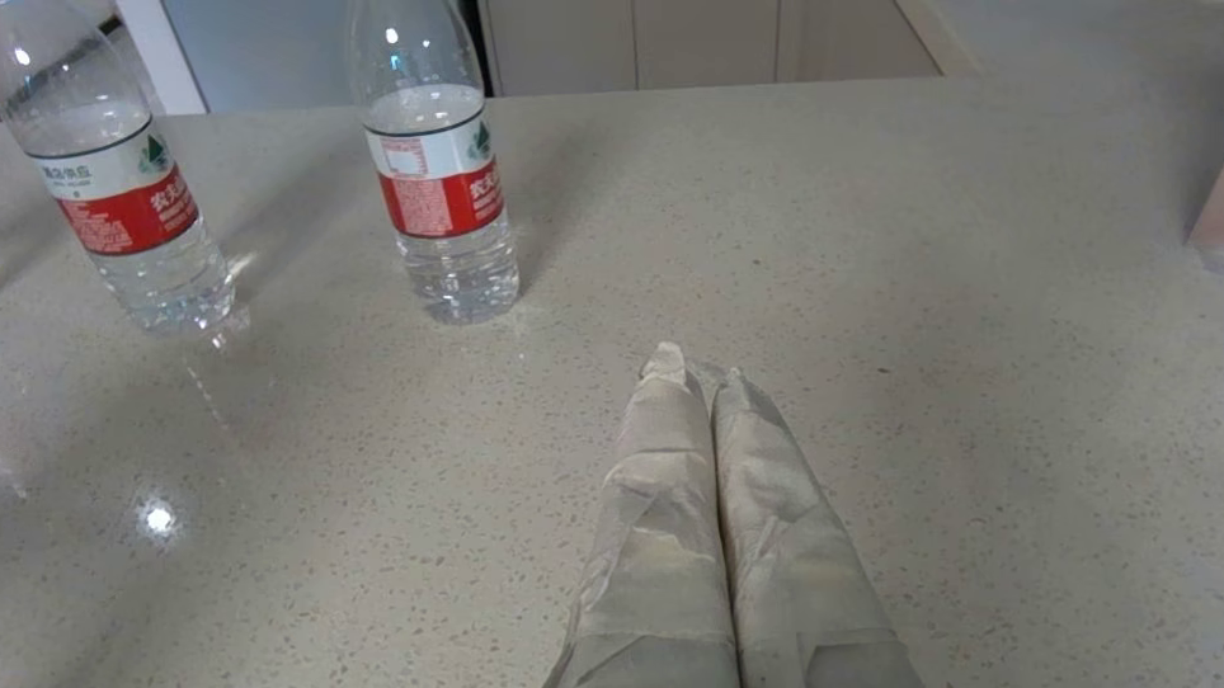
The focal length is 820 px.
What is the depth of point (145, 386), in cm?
45.4
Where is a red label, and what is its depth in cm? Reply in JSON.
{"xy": [438, 207], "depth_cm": 42.2}
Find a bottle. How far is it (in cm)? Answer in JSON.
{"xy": [410, 55], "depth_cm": 38.5}
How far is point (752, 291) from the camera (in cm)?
48.3
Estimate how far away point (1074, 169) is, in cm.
56.2
